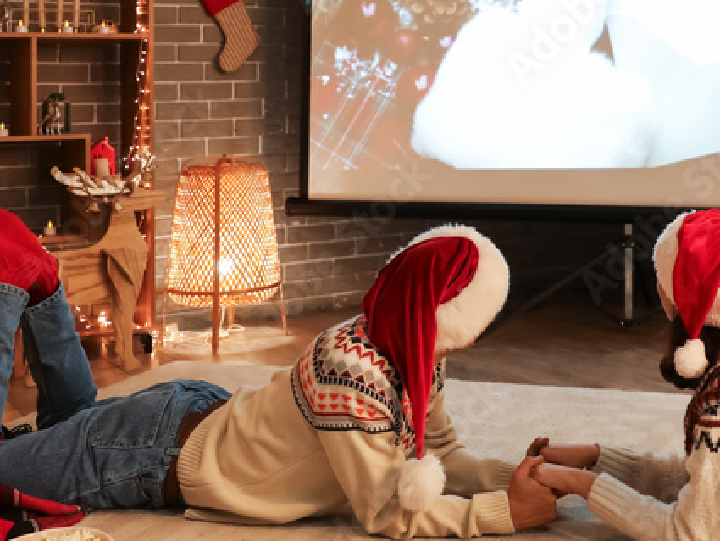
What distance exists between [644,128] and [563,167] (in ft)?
1.10

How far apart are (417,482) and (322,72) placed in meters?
2.85

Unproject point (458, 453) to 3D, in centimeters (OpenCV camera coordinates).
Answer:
(21, 39, 255)

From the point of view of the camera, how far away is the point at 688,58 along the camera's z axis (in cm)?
417

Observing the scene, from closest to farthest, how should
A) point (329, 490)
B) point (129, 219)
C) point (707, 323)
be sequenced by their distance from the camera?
point (707, 323) → point (329, 490) → point (129, 219)

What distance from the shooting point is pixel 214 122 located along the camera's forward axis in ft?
16.4

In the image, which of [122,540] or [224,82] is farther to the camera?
[224,82]

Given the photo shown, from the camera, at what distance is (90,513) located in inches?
103

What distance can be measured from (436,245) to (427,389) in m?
0.26

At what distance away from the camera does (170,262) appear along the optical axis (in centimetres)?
466

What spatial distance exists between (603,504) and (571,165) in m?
2.34

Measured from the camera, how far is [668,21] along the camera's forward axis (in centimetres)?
418

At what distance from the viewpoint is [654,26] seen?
4209 mm

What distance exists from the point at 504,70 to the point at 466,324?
8.09 feet

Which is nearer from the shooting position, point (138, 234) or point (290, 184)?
point (138, 234)

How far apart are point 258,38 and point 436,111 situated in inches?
35.6

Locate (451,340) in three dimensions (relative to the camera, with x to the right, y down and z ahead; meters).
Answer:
(0.17, 0.13, 2.21)

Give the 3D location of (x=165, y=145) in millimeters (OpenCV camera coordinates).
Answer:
(-762, -497, 4882)

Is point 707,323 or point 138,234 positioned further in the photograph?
point 138,234

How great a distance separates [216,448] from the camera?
2488 mm

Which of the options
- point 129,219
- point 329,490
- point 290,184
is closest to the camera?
point 329,490

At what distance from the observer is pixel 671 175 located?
4.24 meters

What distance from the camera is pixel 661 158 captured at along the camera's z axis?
167 inches
